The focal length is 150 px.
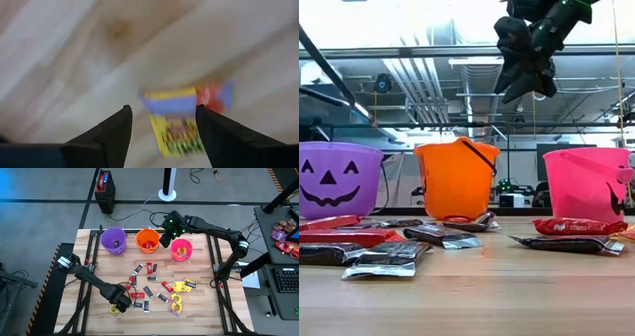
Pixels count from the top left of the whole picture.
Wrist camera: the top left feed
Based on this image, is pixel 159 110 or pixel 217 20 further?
pixel 159 110

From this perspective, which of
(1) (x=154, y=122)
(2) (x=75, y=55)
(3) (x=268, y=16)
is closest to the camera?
(3) (x=268, y=16)

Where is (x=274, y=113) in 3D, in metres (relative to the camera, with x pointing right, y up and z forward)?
(0.110, -0.025, 0.133)

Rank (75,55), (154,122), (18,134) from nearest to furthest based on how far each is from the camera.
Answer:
(75,55) → (154,122) → (18,134)

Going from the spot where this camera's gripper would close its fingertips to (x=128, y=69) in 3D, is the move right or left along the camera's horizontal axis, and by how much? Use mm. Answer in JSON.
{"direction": "left", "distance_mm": 28}

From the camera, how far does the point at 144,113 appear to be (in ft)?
0.47

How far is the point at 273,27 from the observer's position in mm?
98

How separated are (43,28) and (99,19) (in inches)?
1.67

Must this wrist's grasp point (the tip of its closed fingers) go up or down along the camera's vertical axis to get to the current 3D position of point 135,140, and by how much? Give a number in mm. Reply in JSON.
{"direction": "down", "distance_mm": 39}

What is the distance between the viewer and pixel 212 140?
8.3 cm

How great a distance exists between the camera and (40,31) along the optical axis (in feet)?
0.35

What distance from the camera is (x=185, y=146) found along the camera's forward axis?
14.9 cm

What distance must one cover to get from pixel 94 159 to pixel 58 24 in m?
0.10

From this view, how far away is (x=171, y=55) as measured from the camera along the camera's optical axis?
0.11m

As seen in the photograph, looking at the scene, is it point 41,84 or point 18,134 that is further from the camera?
point 18,134

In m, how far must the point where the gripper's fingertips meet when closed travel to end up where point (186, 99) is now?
0.03

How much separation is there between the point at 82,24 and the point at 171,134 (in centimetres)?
11.8

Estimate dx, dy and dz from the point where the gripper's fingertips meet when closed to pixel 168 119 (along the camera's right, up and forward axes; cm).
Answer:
(0.6, -1.1, 2.5)

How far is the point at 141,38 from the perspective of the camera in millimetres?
107

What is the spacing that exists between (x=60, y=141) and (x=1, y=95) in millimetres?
72

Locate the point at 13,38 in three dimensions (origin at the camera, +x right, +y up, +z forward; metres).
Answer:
(-0.102, 0.035, 0.112)

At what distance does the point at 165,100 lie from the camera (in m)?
0.13

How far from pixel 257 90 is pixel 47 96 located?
183 millimetres

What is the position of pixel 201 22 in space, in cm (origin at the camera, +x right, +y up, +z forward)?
(3.3, 4.2, 9.9)

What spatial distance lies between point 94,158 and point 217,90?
0.10m

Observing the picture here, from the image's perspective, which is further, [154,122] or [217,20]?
[154,122]

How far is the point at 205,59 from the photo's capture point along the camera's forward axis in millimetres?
112
